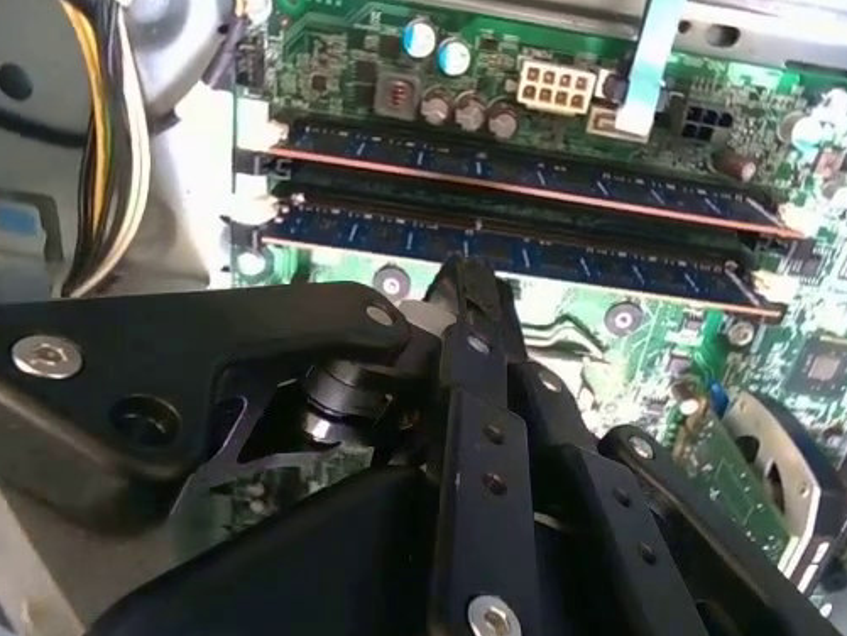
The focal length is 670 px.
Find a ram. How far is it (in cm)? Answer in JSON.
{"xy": [506, 251], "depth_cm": 18.1}
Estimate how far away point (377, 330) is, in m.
0.11
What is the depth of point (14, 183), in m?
0.20
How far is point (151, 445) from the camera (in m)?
0.07
